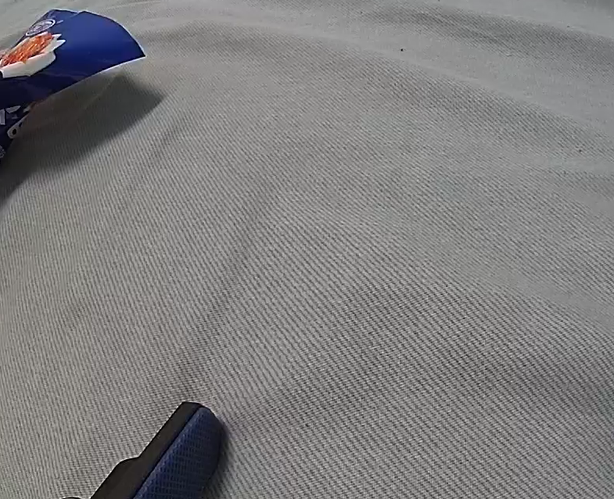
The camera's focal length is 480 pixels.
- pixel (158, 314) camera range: 13 cm
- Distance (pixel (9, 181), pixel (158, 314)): 12 cm
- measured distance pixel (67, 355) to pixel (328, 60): 16 cm
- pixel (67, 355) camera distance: 13 cm
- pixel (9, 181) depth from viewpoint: 19 cm
